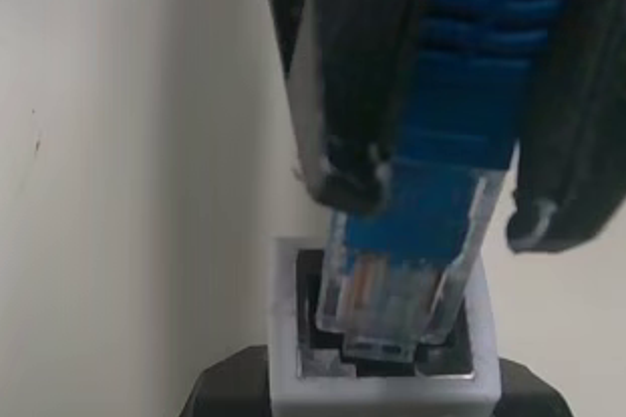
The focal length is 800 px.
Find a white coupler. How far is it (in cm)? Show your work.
Location: (385, 387)
Edge pixels: (268, 374), (500, 374)
Apparent span = 500 - 268 = 232 px
Real span: about 2.1 cm
Depth = focal length * real span / apparent span = 800 * 2.1 / 232 = 7.2 cm
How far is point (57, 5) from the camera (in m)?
0.132
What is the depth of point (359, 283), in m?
0.066
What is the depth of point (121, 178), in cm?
11.8
